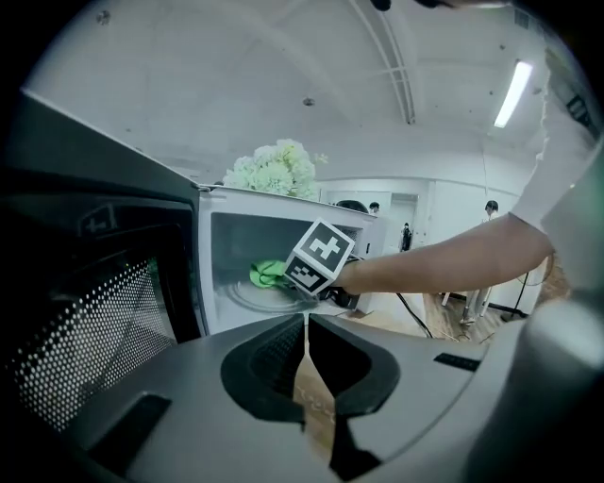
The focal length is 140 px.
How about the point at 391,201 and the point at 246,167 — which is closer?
the point at 246,167

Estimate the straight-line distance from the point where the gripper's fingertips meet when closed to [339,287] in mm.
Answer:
135

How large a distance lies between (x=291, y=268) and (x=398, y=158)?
3483 mm

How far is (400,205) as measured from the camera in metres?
3.726

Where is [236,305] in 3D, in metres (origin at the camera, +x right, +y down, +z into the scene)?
(-0.133, 0.126, 0.254)

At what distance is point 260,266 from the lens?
305 mm

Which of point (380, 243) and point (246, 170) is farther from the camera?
point (380, 243)

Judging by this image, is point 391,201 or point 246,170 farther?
point 391,201

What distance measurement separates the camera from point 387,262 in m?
0.186

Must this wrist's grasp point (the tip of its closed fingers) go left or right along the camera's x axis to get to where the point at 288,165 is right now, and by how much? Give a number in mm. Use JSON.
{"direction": "left", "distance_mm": 34}

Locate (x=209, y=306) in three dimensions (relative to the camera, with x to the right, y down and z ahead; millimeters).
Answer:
(-126, 87, 162)

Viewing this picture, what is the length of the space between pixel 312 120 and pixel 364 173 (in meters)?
1.783

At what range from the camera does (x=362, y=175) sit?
2927 mm

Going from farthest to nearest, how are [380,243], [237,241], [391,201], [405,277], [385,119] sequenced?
[391,201] → [385,119] → [237,241] → [380,243] → [405,277]

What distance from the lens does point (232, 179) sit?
214 millimetres

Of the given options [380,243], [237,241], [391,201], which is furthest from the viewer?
[391,201]

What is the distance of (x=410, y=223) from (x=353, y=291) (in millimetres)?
4650

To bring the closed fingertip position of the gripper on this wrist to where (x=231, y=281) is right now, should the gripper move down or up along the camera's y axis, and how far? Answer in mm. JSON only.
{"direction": "down", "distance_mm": 49}

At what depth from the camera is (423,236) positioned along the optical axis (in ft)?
9.580

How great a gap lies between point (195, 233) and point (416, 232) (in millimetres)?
4451

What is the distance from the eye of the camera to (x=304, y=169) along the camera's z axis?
232 millimetres

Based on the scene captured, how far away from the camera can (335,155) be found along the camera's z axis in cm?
317.2

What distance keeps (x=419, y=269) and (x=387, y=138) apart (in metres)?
3.636

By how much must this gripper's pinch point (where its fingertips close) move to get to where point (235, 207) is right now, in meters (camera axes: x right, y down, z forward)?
(-0.092, -0.097, 0.054)

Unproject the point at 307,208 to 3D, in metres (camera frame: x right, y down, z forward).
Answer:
(0.006, -0.051, 0.209)

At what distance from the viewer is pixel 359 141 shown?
277.8 centimetres
